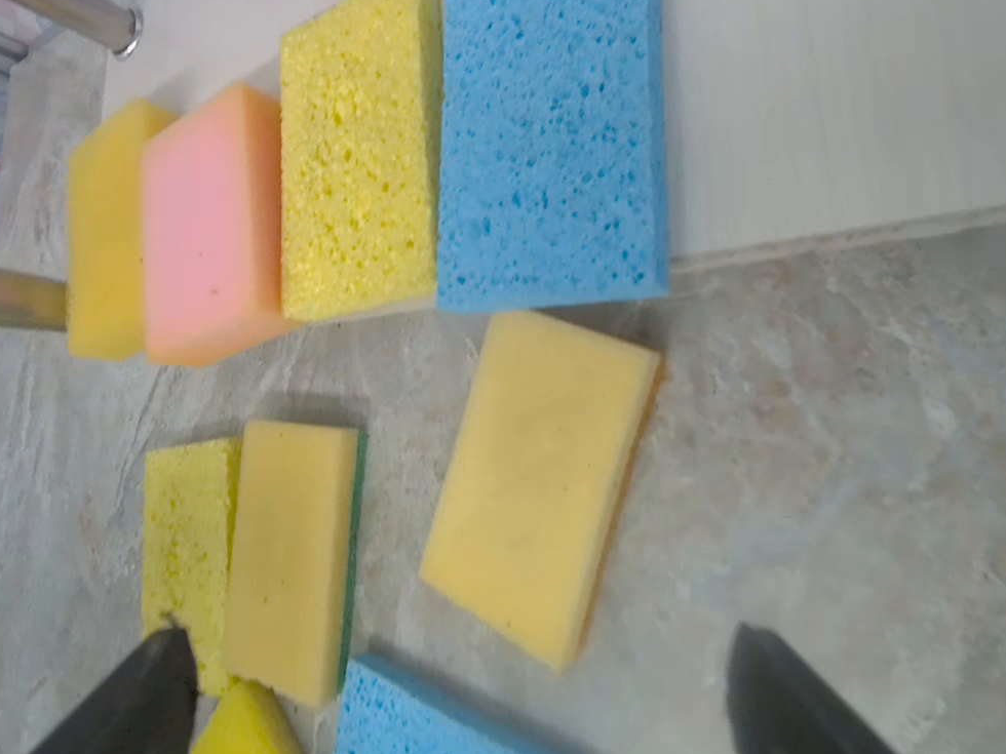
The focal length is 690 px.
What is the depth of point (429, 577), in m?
0.288
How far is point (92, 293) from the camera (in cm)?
33.8
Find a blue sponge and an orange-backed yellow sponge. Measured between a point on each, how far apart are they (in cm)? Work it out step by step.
Blue sponge: at (549, 200), depth ≈ 21.8 cm
Orange-backed yellow sponge: at (105, 165), depth ≈ 35.2 cm
Difference across the image ≈ 21.0 cm
Depth difference = 35.2 − 21.8 = 13.4 cm
Straight-line distance = √(difference across the image² + depth difference²) = √(21.0² + 13.4²) = 24.9 cm
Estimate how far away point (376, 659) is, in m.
0.314
